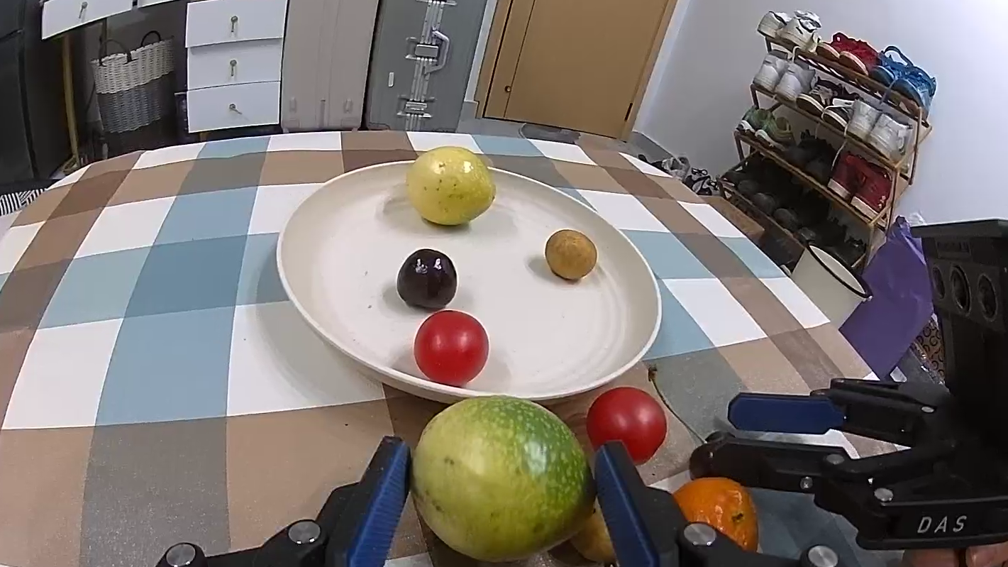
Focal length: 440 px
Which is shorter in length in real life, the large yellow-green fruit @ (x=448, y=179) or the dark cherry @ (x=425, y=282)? dark cherry
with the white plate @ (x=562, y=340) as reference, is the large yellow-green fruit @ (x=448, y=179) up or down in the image up
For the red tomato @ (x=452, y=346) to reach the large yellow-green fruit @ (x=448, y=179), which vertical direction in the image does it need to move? up
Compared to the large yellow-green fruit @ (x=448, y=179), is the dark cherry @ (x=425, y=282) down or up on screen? down
